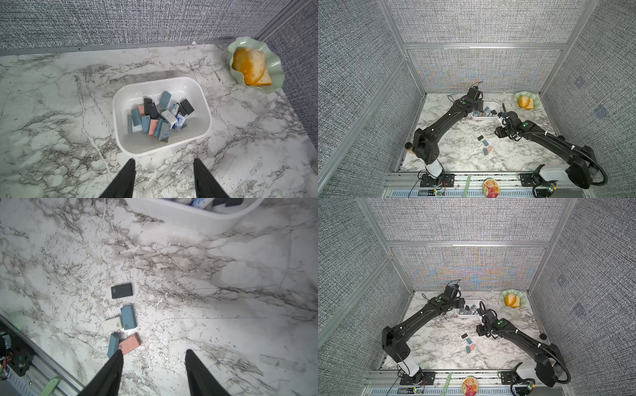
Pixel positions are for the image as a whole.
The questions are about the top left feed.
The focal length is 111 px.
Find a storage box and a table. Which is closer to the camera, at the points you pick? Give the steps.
Storage box: at (118, 137), depth ≈ 24.0 cm
Table: at (51, 103), depth ≈ 29.2 cm
Depths: 24.0 < 29.2
Closer: storage box
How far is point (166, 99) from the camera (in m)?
0.34
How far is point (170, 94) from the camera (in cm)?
35.8
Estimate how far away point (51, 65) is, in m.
0.32
